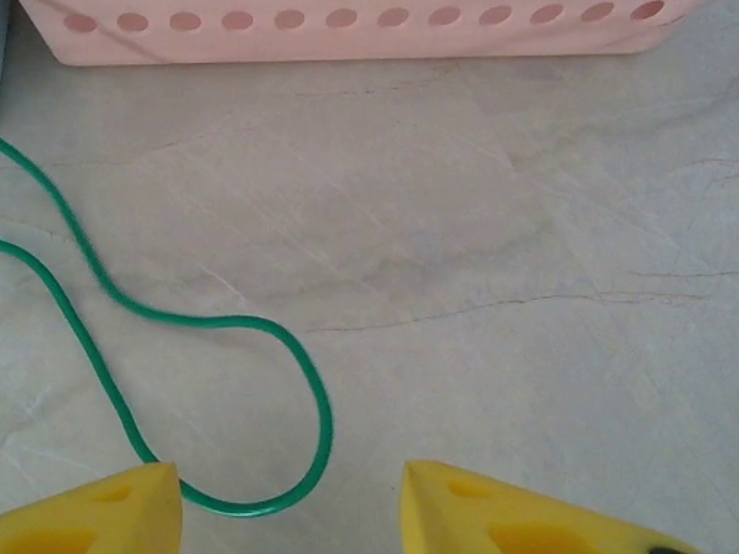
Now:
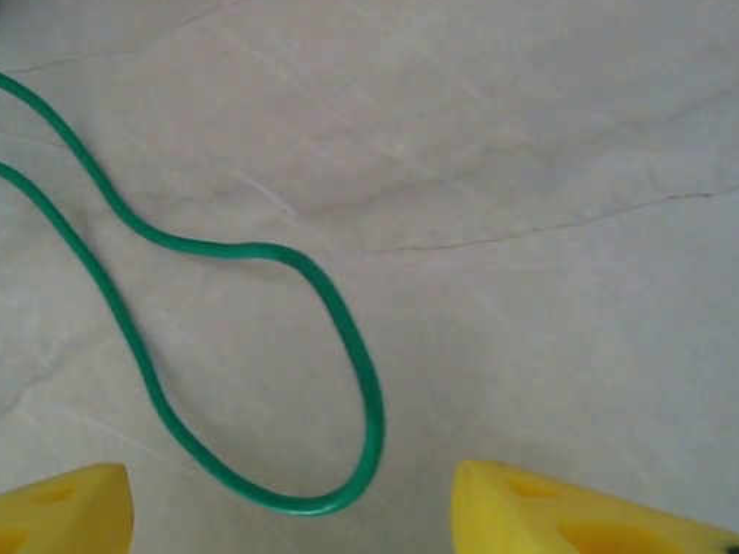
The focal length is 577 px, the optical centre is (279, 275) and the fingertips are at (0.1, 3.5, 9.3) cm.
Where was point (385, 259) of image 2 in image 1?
[312, 336]
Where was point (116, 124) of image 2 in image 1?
[103, 219]
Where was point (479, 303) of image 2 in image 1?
[377, 370]
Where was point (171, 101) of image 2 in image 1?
[150, 205]
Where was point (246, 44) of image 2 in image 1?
[210, 168]
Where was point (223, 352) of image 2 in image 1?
[187, 402]
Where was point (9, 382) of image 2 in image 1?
out of view
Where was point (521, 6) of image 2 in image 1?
[406, 165]
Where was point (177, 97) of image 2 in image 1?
[155, 202]
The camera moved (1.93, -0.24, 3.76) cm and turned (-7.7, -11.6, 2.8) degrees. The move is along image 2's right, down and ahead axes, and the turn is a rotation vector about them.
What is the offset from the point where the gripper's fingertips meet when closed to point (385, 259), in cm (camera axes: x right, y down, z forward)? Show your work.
Same point in image 1: (312, 336)
Lens distortion: small
Without the rotation = (312, 336) rotated by (7.7, 11.6, -2.8) degrees = (433, 254)
Parallax in x = 433 - 385 = 48 px
Pixels from centre = 433 - 279 = 154 px
Depth = (focal length × move right - pixels from centre × move ahead) / parallax = (577 × 1.93 - 154 × 3.76) / 48 = (1113.61 - 579.04) / 48 = 534.57 / 48 = 11.1 cm
Right of the camera = (x - centre x) × depth / focal length = (385 - 279) × 11.1 / 577 = 2.0 cm
Down from the camera = (y - centre y) × depth / focal length = (259 - 275) × 11.1 / 577 = -0.3 cm
From the fingertips = (right, down, depth) - fingertips = (2.0, -0.3, 11.1) - (0.1, 3.5, 9.3) = (1.9, -3.8, 1.8) cm
Between the fingers? no
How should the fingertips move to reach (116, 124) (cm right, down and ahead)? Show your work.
Same point in image 1: (103, 219)
Lens distortion: small
Without the rotation = (103, 219) rotated by (7.7, 11.6, -2.8) degrees = (218, 149)
Parallax in x = 218 - 116 = 102 px
Pixels from centre = 218 - 279 = -61 px
Depth = (focal length × move right - pixels from centre × move ahead) / parallax = (577 × 1.93 - (-61) × 3.76) / 102 = (1113.61 - (-229.36)) / 102 = 1342.97 / 102 = 13.2 cm
Right of the camera = (x - centre x) × depth / focal length = (116 - 279) × 13.2 / 577 = -3.7 cm
Down from the camera = (y - centre y) × depth / focal length = (124 - 275) × 13.2 / 577 = -3.5 cm
From the fingertips = (right, down, depth) - fingertips = (-3.7, -3.5, 13.2) - (0.1, 3.5, 9.3) = (-3.8, -7.0, 3.9) cm
Between the fingers? no
